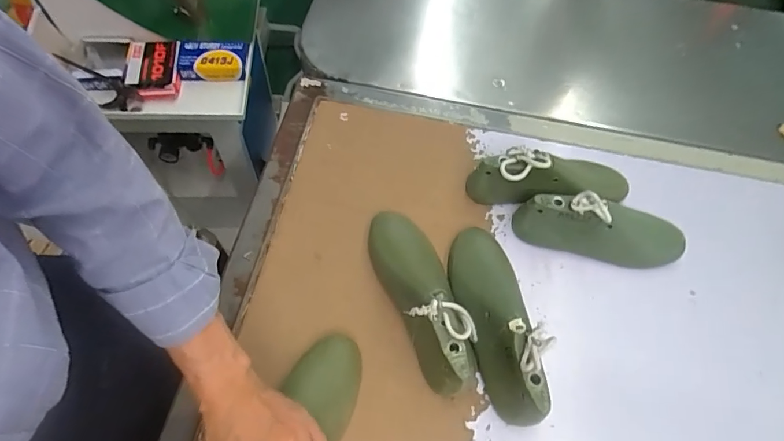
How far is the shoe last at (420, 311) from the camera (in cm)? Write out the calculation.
Edge pixels: (383, 210), (465, 385)
Actual size ≈ 22.7 cm
Apparent size = √((465 - 383)² + (385 - 210)²) = 193 px
Focal length ≈ 440 px
Distance = focal length · actual size / apparent size = 440 · 22.7 / 193 = 51.8 cm
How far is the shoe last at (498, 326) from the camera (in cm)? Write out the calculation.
Edge pixels: (465, 228), (530, 425)
Actual size ≈ 23.8 cm
Apparent size = √((530 - 465)² + (425 - 228)²) = 207 px
Distance = focal length · actual size / apparent size = 440 · 23.8 / 207 = 50.6 cm
